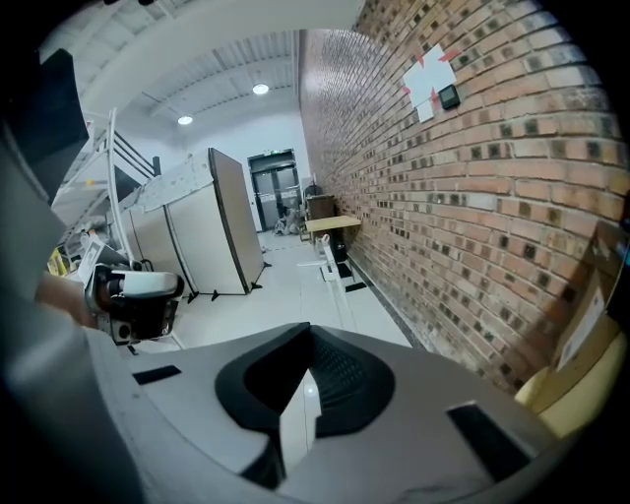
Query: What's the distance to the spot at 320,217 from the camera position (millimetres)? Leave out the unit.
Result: 2365
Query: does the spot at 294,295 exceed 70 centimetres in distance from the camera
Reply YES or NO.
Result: YES.
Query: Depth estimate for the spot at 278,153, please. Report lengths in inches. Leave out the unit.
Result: 207.9
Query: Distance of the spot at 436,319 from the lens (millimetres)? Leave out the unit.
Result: 648
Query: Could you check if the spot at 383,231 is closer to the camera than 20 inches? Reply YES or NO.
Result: NO.
